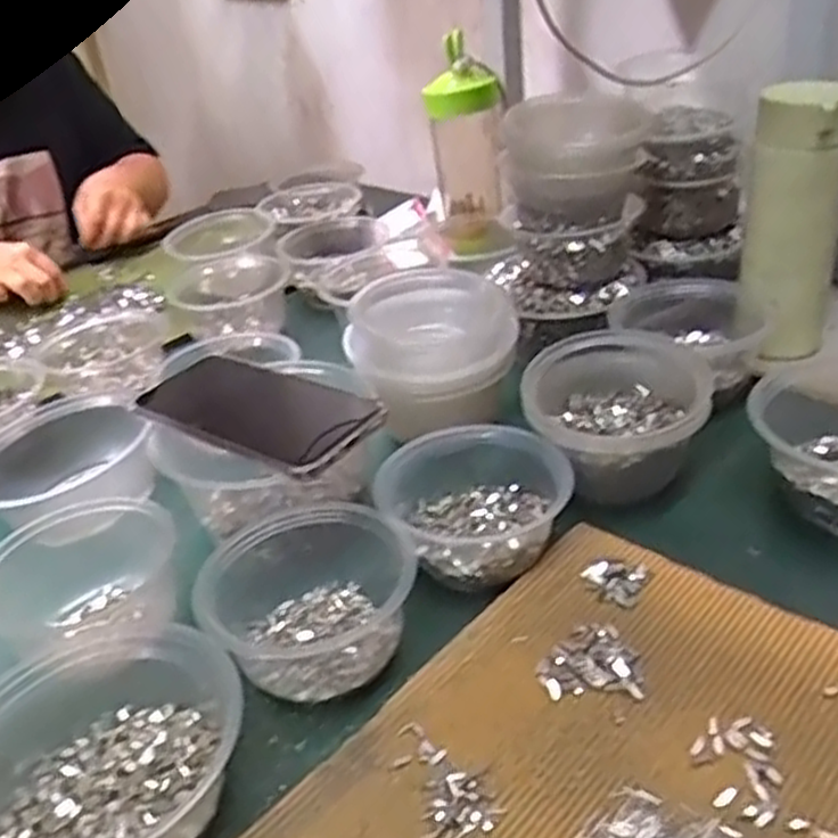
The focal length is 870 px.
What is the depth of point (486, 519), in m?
0.512
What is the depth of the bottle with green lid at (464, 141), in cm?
89.3
